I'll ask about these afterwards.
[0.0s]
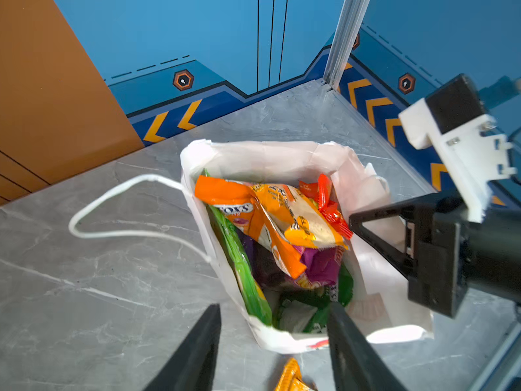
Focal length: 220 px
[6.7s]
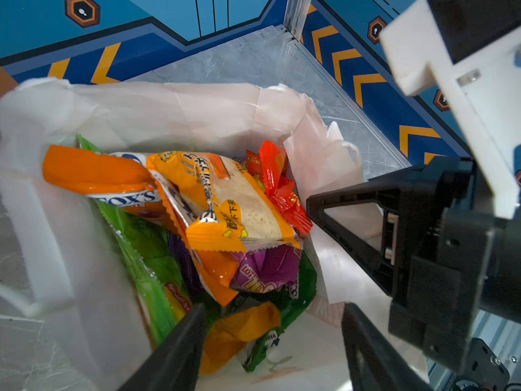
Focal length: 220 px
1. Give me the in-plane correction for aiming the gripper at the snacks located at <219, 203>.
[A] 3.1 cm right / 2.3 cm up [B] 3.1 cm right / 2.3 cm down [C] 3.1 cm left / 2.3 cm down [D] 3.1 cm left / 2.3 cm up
D
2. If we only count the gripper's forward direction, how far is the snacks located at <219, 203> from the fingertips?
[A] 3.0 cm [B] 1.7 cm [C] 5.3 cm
C
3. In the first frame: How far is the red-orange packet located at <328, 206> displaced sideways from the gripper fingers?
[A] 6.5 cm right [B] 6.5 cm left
A
